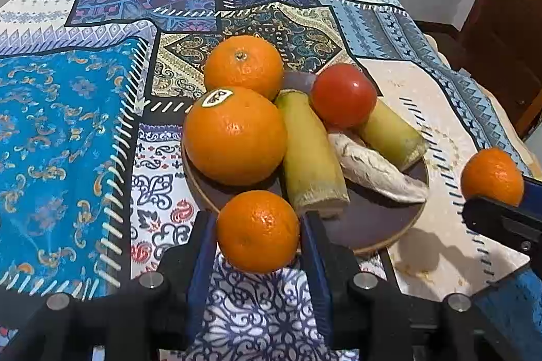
To set a cup down right next to the brown plate at pixel (372, 222), which side of the image should it go on, left or right?
Answer:
Right
If the brown plate at pixel (372, 222) were slid sideways to the farther side edge of the photo, which edge would it reach, left or right?
Answer:
Left
